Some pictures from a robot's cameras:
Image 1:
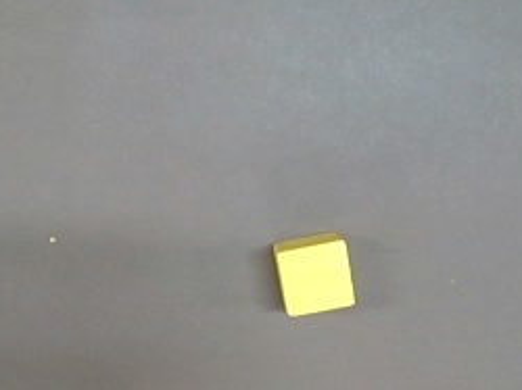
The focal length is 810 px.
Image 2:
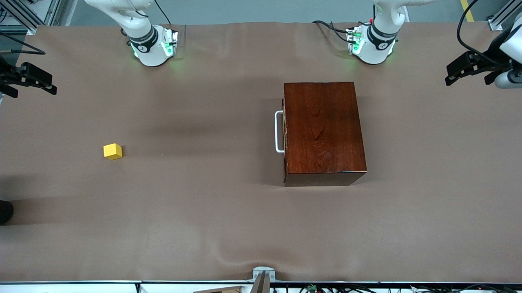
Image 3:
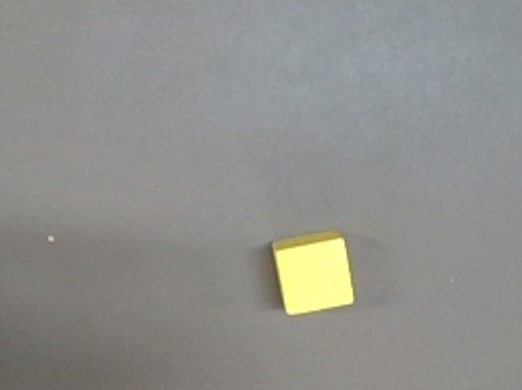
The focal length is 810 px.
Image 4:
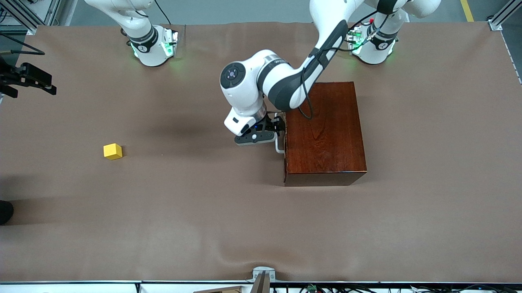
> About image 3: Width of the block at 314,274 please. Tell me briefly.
The block at 314,274: about 2.0 inches.
